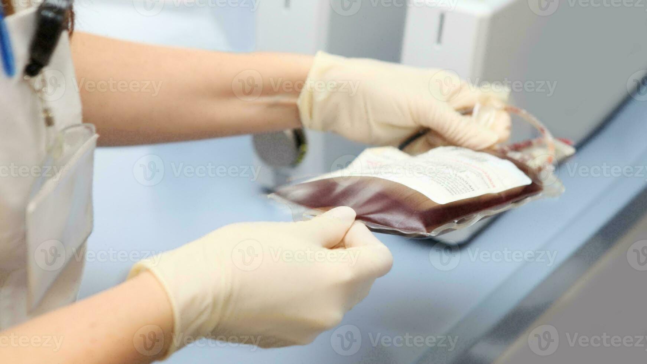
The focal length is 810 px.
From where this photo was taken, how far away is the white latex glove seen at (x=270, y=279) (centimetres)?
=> 43.7 centimeters
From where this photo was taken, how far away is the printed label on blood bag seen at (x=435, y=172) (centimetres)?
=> 50.4 centimeters
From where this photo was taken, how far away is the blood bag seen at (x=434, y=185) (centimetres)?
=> 48.6 centimeters
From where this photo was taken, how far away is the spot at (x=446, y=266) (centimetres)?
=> 57.2 centimeters
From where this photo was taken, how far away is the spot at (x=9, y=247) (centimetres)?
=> 46.2 centimeters
